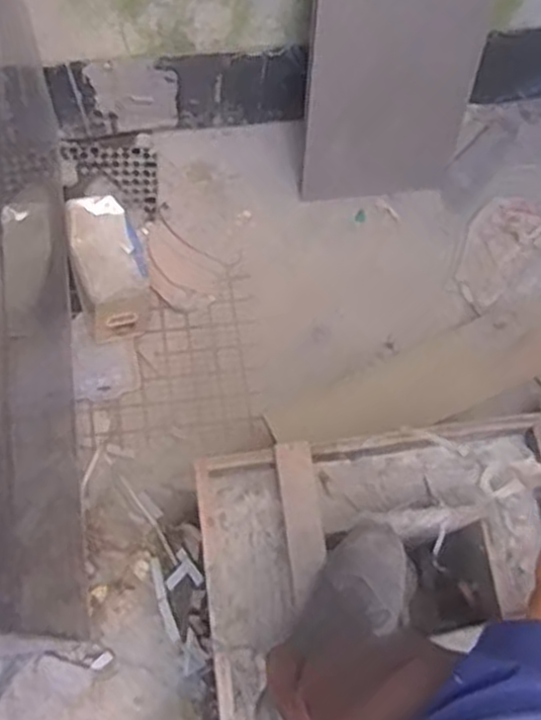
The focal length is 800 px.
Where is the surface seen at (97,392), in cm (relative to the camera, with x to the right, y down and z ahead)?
(-33.3, 6.3, 154.5)

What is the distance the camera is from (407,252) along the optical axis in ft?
5.545

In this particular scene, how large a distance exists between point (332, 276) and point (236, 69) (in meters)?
0.465

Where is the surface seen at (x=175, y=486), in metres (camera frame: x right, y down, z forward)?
(-0.176, 0.234, 1.492)

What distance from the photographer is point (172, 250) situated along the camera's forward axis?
65.99 inches

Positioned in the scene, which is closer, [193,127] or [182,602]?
[182,602]

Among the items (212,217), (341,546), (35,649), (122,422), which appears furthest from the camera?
(212,217)

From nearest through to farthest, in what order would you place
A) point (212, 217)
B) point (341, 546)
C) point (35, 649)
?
point (341, 546), point (35, 649), point (212, 217)

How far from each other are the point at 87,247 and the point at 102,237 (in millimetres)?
34

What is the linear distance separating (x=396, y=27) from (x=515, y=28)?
313 millimetres

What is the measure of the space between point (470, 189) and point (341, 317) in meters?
0.425

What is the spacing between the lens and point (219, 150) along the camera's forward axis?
1.758m

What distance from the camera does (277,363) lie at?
1.604 metres

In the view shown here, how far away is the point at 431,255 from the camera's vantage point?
5.540 ft

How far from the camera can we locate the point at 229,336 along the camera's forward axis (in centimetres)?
163.1

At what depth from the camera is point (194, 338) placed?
162.5 cm

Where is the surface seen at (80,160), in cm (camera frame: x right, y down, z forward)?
(-40.4, -42.4, 168.5)

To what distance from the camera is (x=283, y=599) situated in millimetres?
1185

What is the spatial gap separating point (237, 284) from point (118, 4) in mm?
580

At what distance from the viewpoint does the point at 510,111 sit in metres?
1.825

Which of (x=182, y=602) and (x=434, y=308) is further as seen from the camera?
(x=434, y=308)

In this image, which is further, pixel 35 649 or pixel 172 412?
pixel 172 412

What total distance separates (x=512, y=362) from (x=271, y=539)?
2.280 ft
